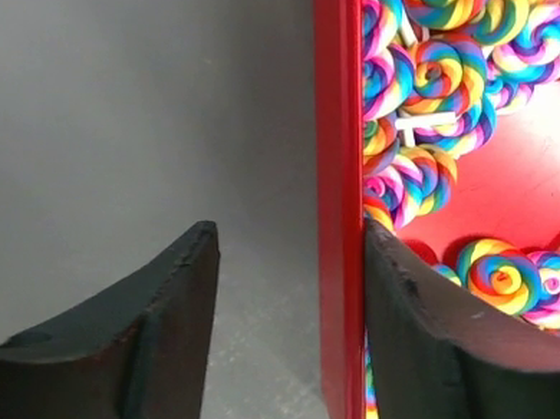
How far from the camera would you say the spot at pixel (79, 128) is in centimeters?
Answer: 17.9 centimetres
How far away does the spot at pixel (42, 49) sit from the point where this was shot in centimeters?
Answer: 17.3 centimetres
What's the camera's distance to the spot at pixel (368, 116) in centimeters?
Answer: 16.1 centimetres
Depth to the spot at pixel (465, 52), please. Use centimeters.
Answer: 16.2 centimetres
